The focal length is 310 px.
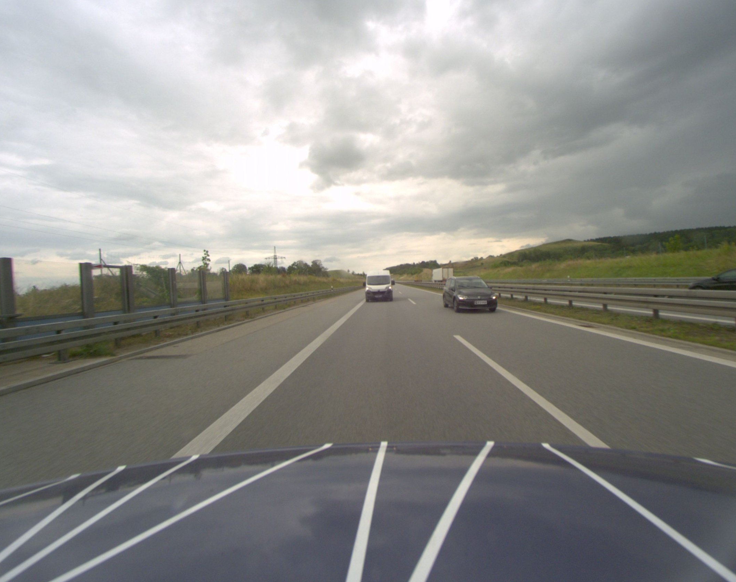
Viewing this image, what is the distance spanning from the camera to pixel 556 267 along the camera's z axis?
4644 cm

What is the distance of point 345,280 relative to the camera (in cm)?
7186

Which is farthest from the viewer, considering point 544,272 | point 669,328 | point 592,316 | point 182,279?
point 544,272

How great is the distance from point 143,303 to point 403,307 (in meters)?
12.7

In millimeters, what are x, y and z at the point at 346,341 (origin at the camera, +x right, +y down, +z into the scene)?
(-568, 1414, 8913)

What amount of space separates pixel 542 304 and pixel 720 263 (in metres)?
18.0

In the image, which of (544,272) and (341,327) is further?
(544,272)

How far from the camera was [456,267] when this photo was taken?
69.0m

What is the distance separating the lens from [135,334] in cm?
838

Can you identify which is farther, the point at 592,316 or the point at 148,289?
the point at 148,289

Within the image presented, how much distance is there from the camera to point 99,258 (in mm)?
14094

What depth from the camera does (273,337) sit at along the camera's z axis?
405 inches

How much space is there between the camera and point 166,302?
44.1 ft

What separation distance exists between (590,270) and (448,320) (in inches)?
1362

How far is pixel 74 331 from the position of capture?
23.1 ft

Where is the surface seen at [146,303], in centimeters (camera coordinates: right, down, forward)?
(-886, 48, 1317)

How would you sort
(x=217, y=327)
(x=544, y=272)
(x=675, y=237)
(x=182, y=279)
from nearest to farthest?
1. (x=217, y=327)
2. (x=182, y=279)
3. (x=675, y=237)
4. (x=544, y=272)

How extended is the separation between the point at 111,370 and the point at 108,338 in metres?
1.11

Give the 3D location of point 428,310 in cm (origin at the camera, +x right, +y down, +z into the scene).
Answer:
(324, 104, 1640)

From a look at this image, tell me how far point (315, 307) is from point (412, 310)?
730 cm

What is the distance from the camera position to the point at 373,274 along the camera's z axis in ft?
80.9

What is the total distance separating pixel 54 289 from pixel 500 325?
628 inches
